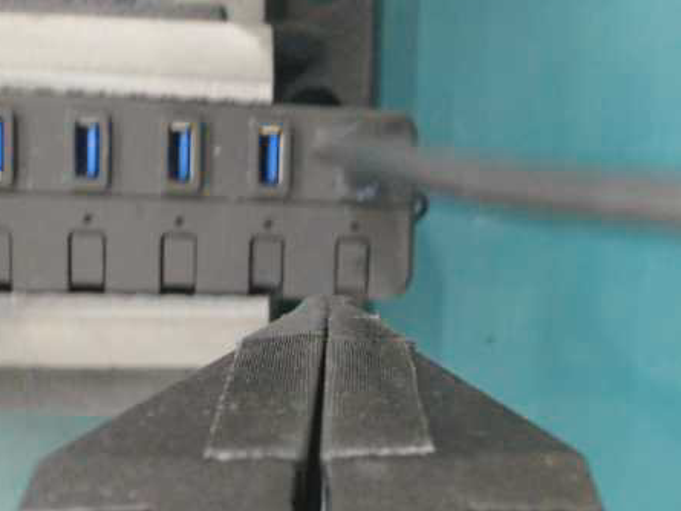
real distance the surface at (660, 149) to the surface at (383, 270) (inches): 4.5
point-to-point distance the surface at (452, 75)–the surface at (629, 2) (inches): 2.3
nearer of the surface at (383, 270) and the surface at (660, 149): surface at (383, 270)
